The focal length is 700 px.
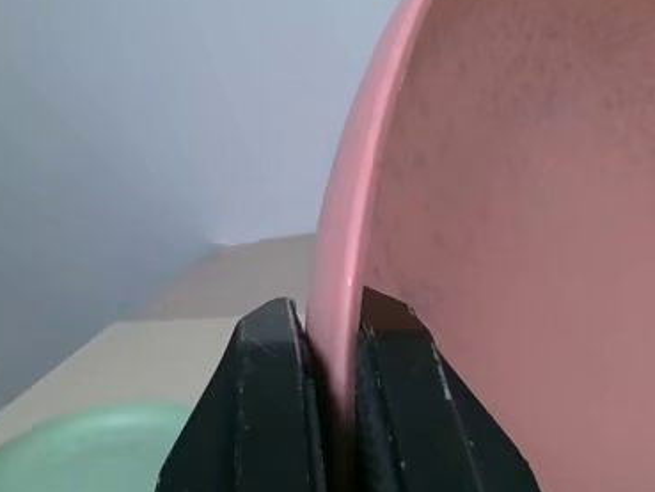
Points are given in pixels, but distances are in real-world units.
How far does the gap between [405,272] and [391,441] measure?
0.175 ft

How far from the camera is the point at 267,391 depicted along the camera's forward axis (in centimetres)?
6.8

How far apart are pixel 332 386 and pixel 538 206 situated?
0.295ft

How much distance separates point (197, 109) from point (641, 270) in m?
0.733

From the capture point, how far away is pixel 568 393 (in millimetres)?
147

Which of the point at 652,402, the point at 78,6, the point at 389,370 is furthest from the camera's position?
the point at 78,6

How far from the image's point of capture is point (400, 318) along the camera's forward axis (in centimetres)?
7.8

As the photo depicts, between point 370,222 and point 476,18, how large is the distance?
0.067 m

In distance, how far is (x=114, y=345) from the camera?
807 mm

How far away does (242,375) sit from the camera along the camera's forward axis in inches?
2.76

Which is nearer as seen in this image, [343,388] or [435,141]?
[343,388]

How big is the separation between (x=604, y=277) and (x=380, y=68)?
0.099 meters

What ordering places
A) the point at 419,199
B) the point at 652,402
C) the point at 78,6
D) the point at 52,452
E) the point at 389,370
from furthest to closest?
the point at 78,6, the point at 52,452, the point at 652,402, the point at 419,199, the point at 389,370

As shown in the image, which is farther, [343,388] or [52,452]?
[52,452]

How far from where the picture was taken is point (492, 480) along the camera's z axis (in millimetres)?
64

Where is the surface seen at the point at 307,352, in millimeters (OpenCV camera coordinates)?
(-2, 12, 77)

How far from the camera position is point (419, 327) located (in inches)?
3.03

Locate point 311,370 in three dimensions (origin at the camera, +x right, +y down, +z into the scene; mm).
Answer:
(-2, 13, 75)

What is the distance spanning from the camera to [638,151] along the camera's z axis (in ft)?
0.588

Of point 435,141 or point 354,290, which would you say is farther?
point 435,141

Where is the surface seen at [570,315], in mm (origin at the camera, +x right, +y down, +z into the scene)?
(50, 15, 152)

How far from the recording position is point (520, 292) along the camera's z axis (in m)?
0.140

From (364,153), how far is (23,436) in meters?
0.570
